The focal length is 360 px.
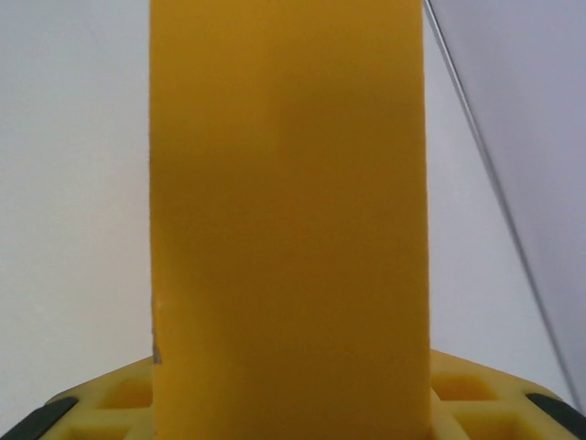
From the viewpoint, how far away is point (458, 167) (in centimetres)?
35.1

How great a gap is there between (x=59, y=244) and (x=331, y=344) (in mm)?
151

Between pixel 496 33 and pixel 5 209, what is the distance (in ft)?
1.310

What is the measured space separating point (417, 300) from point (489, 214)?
14.88 inches

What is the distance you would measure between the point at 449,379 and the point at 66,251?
15.9 centimetres

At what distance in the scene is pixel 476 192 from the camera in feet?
1.209

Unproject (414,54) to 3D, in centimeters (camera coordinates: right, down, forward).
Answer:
(1.9, -2.6, 5.5)

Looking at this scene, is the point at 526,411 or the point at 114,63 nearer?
the point at 526,411

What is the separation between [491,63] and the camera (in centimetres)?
34.9

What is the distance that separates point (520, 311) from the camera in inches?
16.21

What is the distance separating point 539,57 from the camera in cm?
32.0

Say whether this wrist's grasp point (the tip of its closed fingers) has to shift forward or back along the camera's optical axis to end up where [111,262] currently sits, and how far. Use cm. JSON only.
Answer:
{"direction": "forward", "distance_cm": 7.4}

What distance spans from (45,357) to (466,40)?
0.416 meters

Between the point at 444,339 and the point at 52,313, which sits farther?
the point at 444,339

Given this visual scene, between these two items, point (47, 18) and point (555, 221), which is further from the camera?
point (555, 221)

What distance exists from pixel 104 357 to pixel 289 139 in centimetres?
15.9

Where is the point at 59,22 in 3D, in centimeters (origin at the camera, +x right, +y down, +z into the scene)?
(-10.7, -8.9, 16.1)

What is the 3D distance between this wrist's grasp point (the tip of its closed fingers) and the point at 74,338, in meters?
0.118

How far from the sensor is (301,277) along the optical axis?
5.2 cm

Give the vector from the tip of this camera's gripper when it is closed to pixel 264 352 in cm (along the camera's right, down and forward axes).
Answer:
(-0.5, -1.7, -4.3)

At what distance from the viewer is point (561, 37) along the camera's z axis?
0.302m

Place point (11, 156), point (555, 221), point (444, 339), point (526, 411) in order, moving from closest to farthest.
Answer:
point (526, 411) < point (11, 156) < point (444, 339) < point (555, 221)

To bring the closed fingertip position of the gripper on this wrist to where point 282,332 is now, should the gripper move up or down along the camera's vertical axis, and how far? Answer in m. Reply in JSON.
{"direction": "up", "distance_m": 0.019}

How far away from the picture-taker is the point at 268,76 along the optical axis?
0.173 feet

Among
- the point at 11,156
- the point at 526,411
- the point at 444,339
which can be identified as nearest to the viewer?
the point at 526,411

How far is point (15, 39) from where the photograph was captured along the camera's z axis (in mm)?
151

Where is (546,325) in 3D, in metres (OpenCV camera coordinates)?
(0.318, 0.135, 0.449)
